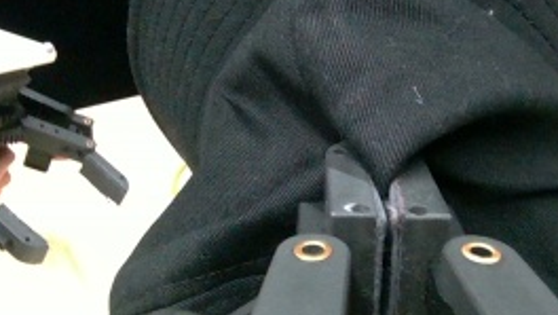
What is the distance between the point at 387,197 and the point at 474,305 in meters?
0.029

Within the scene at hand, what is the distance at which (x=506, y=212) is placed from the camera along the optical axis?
0.093 meters

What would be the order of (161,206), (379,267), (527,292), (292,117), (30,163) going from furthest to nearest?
(161,206)
(30,163)
(292,117)
(379,267)
(527,292)

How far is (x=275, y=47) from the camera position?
10.3 cm

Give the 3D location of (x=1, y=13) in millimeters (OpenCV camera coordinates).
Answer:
(-622, -325, 1082)

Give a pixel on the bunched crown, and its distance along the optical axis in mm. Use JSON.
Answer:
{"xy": [383, 68], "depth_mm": 90}

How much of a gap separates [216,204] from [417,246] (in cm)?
4.4

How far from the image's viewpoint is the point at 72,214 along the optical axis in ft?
1.543

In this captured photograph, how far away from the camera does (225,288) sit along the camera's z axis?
0.094 m

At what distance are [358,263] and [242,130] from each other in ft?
0.162

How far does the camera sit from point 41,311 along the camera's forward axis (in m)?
0.375

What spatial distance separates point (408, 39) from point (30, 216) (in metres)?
0.466

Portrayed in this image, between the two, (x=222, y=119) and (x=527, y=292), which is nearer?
(x=527, y=292)

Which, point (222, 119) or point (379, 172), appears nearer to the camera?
point (379, 172)

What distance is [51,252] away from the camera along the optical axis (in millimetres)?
427

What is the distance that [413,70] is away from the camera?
0.292 ft

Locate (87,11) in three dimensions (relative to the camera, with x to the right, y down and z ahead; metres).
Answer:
(-0.473, -0.365, 1.179)

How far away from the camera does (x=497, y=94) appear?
0.277 ft
